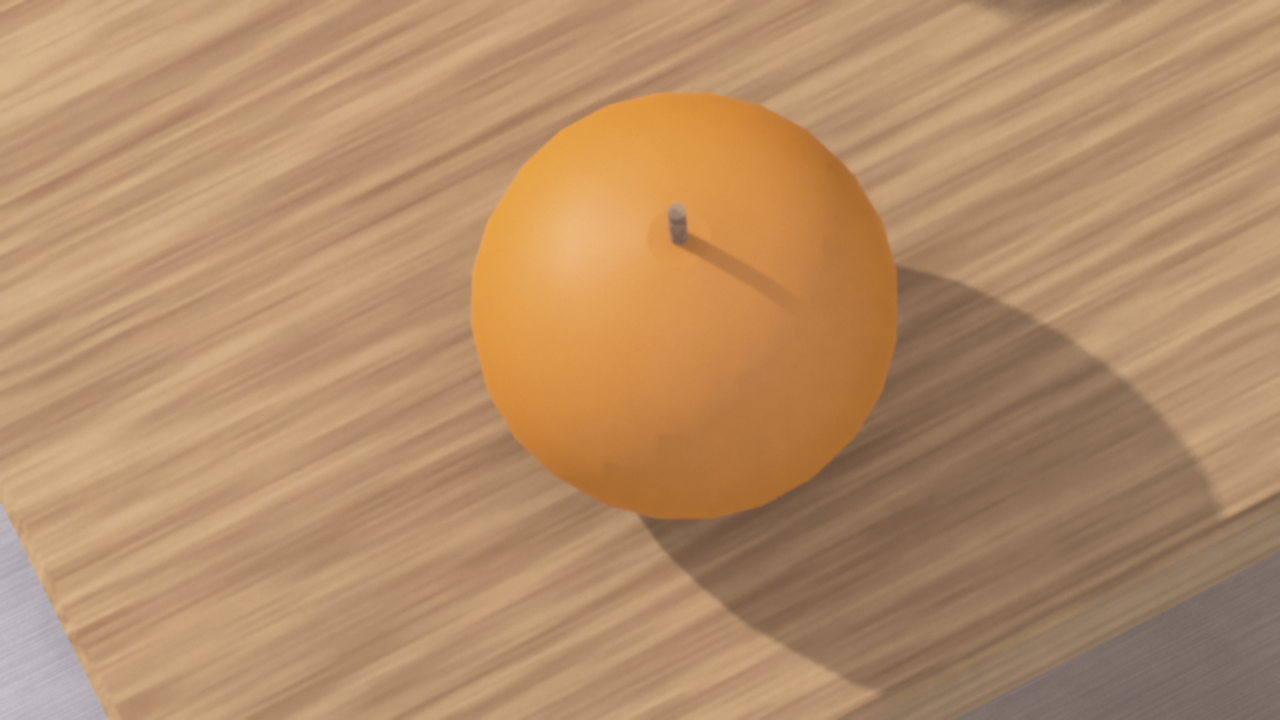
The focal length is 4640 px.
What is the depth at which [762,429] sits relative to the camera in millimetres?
644

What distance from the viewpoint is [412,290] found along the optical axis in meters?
0.699

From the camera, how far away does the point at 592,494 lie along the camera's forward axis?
2.166ft

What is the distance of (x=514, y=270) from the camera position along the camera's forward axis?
25.54 inches

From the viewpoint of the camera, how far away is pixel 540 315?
64.4cm

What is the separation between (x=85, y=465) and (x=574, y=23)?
0.101 m

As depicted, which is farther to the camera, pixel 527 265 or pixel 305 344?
pixel 305 344

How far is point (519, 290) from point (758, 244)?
34 mm

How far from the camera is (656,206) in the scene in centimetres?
64.2

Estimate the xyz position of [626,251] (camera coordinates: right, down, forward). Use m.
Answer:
(-0.002, -0.015, 0.640)

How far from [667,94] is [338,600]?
0.296 ft

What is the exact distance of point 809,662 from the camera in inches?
26.68

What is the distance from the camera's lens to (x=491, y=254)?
65.5 cm

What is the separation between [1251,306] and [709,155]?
97mm

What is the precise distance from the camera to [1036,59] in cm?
70.7

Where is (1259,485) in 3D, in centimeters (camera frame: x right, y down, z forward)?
(9.1, 1.8, 68.4)

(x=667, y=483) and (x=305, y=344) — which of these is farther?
(x=305, y=344)

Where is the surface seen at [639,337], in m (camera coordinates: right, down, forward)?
(0.000, -0.003, 0.638)

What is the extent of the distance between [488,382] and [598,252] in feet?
0.100
